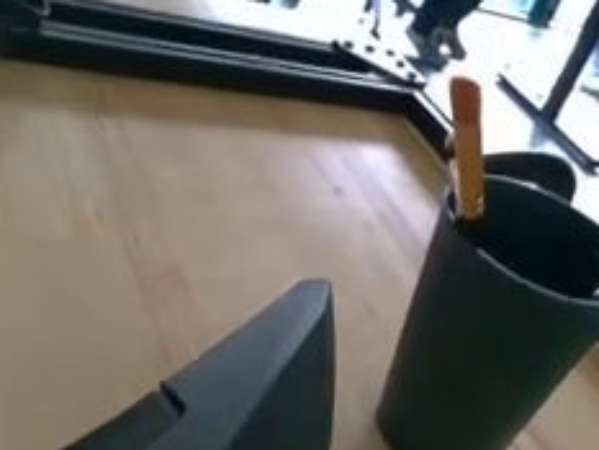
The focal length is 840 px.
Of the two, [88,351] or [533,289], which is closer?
[533,289]

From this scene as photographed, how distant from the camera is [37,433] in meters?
0.306

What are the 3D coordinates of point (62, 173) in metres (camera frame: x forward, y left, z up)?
(0.440, 0.117, 0.027)

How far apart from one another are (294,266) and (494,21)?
3909 millimetres

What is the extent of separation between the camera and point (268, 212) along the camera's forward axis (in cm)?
47.0

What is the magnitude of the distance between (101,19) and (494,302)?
1.269ft

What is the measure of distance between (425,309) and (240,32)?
367 mm

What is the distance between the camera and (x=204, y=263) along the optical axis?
1.360ft

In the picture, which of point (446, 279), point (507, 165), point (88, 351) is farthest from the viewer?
point (507, 165)

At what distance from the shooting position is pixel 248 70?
0.584 m

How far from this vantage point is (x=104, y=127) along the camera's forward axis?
0.491 m

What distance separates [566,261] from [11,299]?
0.226m

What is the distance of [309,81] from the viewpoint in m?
0.607

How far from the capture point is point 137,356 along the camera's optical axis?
1.152ft

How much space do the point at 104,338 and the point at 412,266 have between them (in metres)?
0.185

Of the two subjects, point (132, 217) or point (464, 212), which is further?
point (132, 217)

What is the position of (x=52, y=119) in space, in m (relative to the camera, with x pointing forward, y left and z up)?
(0.482, 0.134, 0.060)

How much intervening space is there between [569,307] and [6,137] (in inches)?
12.10

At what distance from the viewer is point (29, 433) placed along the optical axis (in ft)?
1.002

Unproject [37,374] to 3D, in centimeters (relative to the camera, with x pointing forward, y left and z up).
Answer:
(32.8, 9.4, -5.4)

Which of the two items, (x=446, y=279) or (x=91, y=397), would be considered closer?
(x=446, y=279)

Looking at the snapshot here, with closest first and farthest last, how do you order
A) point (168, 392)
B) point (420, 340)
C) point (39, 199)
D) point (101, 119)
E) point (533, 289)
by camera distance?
point (168, 392)
point (533, 289)
point (420, 340)
point (39, 199)
point (101, 119)

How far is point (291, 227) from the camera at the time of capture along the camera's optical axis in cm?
46.5
